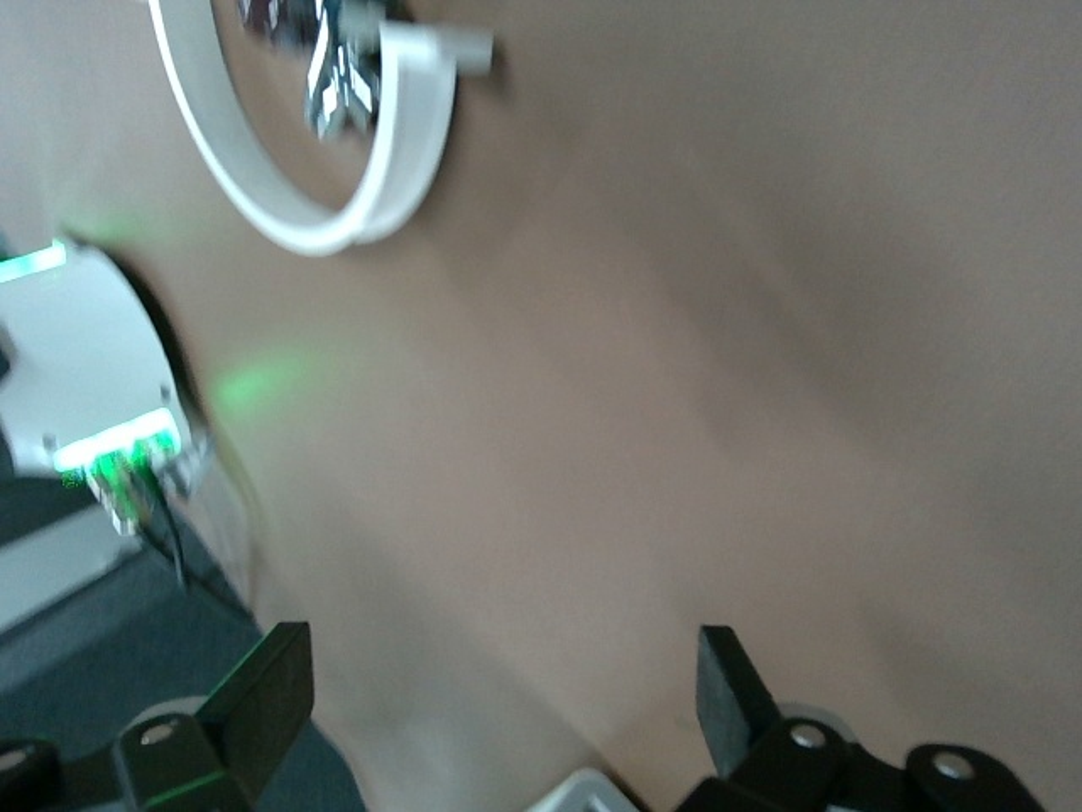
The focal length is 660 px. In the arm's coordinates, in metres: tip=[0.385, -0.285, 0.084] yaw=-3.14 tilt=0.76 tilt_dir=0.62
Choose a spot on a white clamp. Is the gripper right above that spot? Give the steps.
White clamp: pixel (423, 58)
Where the gripper would land: (677, 490)
Offset right in the picture ≈ -0.083 m
Offset up in the picture ≈ 0.134 m
Picture right, in the arm's axes = (cos(yaw), sin(yaw)) = (cos(-3.14), sin(-3.14)) = (-1.000, -0.002)
Picture up, in the arm's axes = (-sin(yaw), cos(yaw)) = (0.002, -1.000)
Move = offset right × picture right + offset up × picture up = -0.083 × (-1.000, -0.002) + 0.134 × (0.002, -1.000) = (0.083, -0.134) m
Goal = tip + move = (0.385, -0.285) + (0.083, -0.134) = (0.468, -0.419) m
Distance to move = √(0.083² + (-0.134)²) = 0.158 m
Lined up (within 0.02 m)? 0.158 ≥ 0.02, so no
